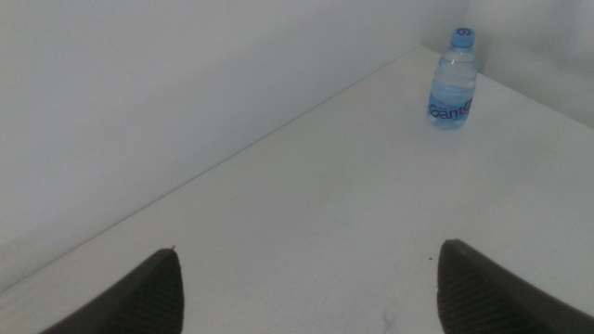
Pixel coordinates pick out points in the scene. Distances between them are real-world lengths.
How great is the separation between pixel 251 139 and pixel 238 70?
139 millimetres

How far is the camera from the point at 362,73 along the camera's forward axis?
818 millimetres

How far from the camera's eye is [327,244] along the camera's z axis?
59.1 centimetres

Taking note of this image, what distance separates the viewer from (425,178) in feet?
2.105

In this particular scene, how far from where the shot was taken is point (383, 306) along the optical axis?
51.7cm

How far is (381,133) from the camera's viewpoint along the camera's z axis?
0.723 m

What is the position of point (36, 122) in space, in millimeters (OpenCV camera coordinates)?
(-301, -51, 490)

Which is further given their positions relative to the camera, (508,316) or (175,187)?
(175,187)

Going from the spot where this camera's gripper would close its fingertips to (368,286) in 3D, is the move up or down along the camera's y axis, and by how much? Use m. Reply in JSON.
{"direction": "down", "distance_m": 0.121}

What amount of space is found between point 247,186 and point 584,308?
1.557ft

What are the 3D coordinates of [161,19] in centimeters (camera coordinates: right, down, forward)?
(-16.4, -18.0, 51.5)

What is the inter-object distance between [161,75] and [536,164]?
54.8 centimetres

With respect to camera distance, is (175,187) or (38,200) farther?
(175,187)

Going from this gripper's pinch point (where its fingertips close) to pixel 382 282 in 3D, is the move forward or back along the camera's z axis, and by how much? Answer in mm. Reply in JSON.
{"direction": "forward", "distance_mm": 420}

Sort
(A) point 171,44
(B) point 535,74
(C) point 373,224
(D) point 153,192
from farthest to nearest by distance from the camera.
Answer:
(B) point 535,74 → (D) point 153,192 → (C) point 373,224 → (A) point 171,44

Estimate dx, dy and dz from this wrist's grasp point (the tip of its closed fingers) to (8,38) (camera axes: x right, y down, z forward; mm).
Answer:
(-295, -161, 305)

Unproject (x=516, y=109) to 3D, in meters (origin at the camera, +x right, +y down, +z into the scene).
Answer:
(0.365, -0.097, 0.702)

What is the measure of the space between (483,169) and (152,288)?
0.623 meters

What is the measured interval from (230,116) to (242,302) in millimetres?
289

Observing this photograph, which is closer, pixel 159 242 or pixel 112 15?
pixel 112 15

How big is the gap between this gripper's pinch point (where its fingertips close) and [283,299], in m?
0.447

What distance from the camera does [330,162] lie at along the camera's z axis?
695 millimetres

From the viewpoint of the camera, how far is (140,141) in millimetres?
594

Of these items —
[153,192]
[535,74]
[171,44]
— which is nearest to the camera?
[171,44]

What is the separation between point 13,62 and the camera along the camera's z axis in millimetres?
439

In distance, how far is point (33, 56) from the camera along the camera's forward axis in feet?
1.471

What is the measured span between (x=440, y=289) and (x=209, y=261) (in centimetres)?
51.4
